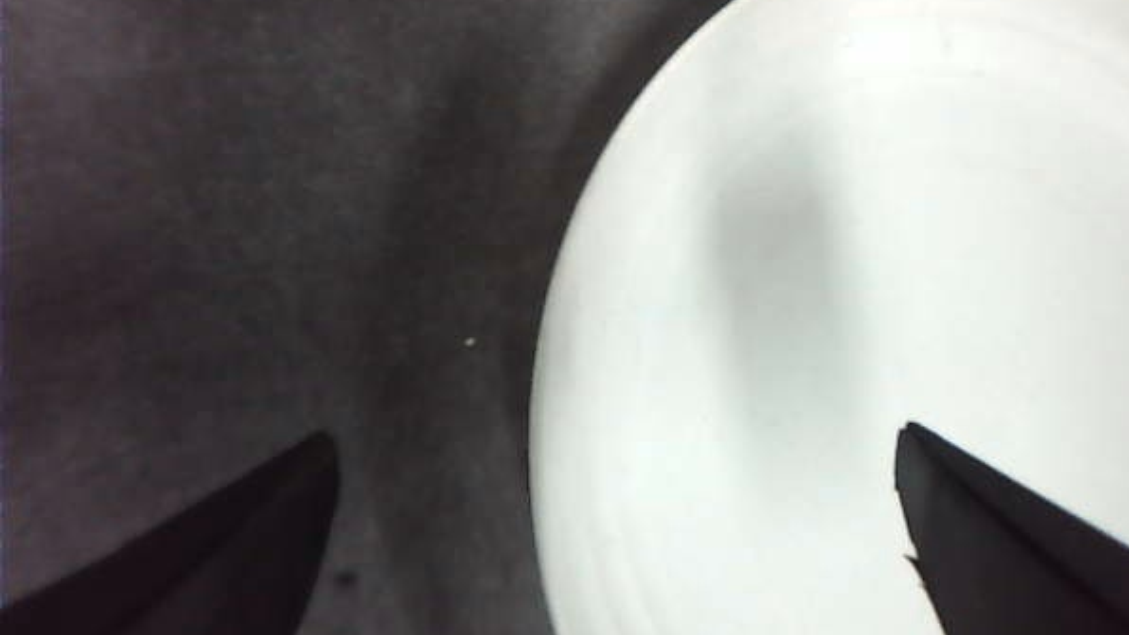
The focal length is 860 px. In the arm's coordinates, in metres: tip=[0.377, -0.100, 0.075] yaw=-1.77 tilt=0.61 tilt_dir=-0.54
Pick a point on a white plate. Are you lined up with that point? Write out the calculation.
White plate: at (906, 192)
Going straight down, the gripper lands at: (585, 448)
Gap right in the picture ≈ 0.077 m
Gap up in the picture ≈ 0.055 m
Picture right, in the arm's axes = (cos(yaw), sin(yaw)) = (cos(-1.77), sin(-1.77)) = (-0.198, -0.980)
Picture up, in the arm's axes = (-sin(yaw), cos(yaw)) = (0.980, -0.198)
Move = gap right × picture right + gap up × picture up = 0.077 × (-0.198, -0.980) + 0.055 × (0.980, -0.198) = (0.039, -0.086) m
Target = tip + move = (0.377, -0.100) + (0.039, -0.086) = (0.416, -0.186) m
Length of the move = √(0.039² + (-0.086)²) = 0.094 m
Lined up (within 0.02 m)? 0.094 ≥ 0.02, so no
